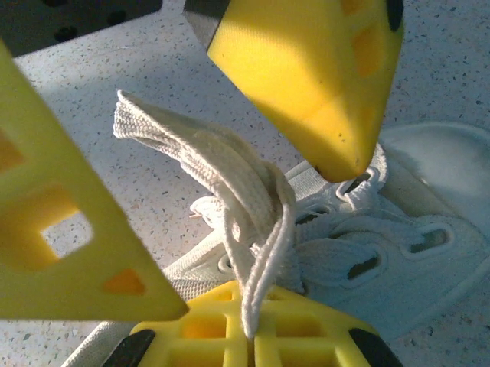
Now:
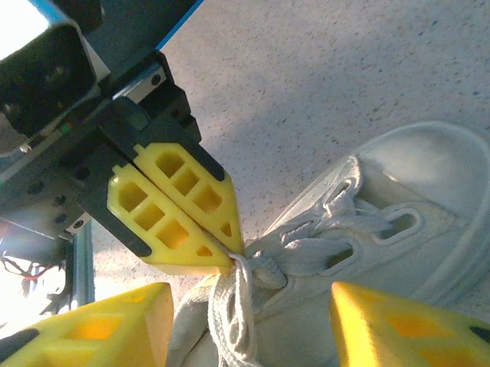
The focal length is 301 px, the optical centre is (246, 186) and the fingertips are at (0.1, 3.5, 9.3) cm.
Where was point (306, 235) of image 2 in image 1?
[328, 234]
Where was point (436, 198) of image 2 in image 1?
[471, 217]
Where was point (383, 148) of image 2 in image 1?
[417, 143]
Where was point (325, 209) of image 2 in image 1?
[341, 200]
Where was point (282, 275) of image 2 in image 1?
[300, 280]
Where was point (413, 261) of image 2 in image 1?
[433, 281]
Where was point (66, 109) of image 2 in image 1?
out of view
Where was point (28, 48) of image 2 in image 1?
out of view
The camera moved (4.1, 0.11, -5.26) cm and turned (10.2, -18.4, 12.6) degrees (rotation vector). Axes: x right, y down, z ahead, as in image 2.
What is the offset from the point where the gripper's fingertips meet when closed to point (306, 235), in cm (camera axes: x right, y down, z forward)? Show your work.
In image 1: (328, 234)
Lens distortion: small
Without the rotation = (328, 234) rotated by (-10.2, 18.4, -12.6) degrees = (471, 269)
Parallax in x = 471 - 306 = 165 px
Pixels from centre = 471 - 246 = 225 px
Depth = (focal length · move right - pixels from centre · move ahead) / parallax = (301 · 4.1 - 225 · (-5.26)) / 165 = (1234.1 - (-1183.5)) / 165 = 2417.6 / 165 = 14.7 cm
Right of the camera = (x - centre x) · depth / focal length = (306 - 246) · 14.7 / 301 = 2.9 cm
Down from the camera = (y - centre y) · depth / focal length = (235 - 186) · 14.7 / 301 = 2.4 cm
Offset = (right, down, depth) - fingertips = (2.9, 2.4, 14.7) - (0.1, 3.5, 9.3) = (2.8, -1.1, 5.4) cm
Between the fingers? no
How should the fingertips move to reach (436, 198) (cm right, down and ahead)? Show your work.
In image 1: (471, 217)
Lens distortion: small
Without the rotation = (471, 217) rotated by (-10.2, 18.4, -12.6) degrees = (698, 210)
Parallax in x = 698 - 436 = 262 px
Pixels from centre = 698 - 246 = 452 px
Depth = (focal length · move right - pixels from centre · move ahead) / parallax = (301 · 4.1 - 452 · (-5.26)) / 262 = (1234.1 - (-2377.52)) / 262 = 3611.62 / 262 = 13.8 cm
Right of the camera ≈ 8.9 cm
Down from the camera ≈ 0.5 cm
Offset = (right, down, depth) - fingertips = (8.9, 0.5, 13.8) - (0.1, 3.5, 9.3) = (8.8, -3.0, 4.5) cm
Between the fingers? no
